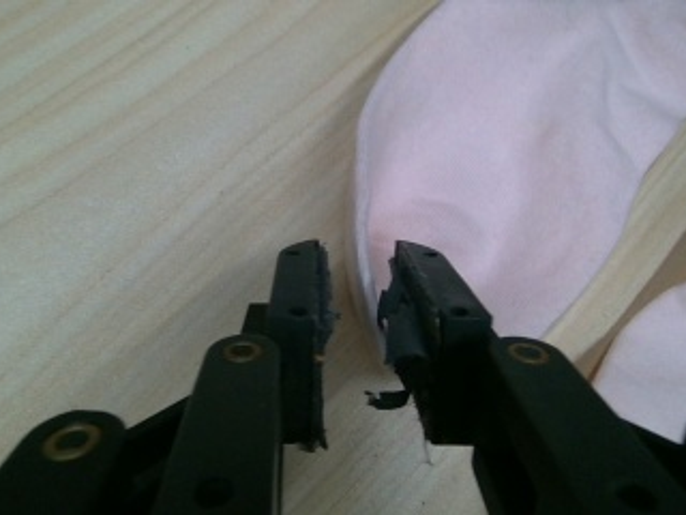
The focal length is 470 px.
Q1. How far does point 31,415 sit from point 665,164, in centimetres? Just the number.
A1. 19.2

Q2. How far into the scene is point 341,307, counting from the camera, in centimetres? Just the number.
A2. 10.2

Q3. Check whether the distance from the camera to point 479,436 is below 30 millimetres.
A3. no

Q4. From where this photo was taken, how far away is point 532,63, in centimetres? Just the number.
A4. 14.0

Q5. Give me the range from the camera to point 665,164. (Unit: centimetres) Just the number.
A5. 15.3

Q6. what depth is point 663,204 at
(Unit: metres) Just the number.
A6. 0.149

